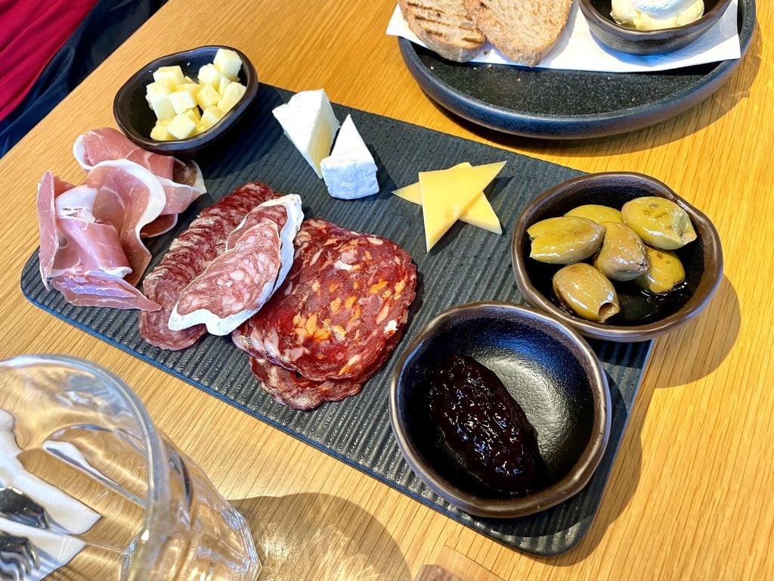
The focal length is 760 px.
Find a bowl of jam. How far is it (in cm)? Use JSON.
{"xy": [501, 409], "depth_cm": 29.2}
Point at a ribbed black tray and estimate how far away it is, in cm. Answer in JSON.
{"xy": [440, 290], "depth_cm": 35.1}
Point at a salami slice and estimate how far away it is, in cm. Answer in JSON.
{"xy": [333, 302], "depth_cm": 34.5}
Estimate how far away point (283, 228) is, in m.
0.355
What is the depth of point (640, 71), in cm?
38.0
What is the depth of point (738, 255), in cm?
34.3
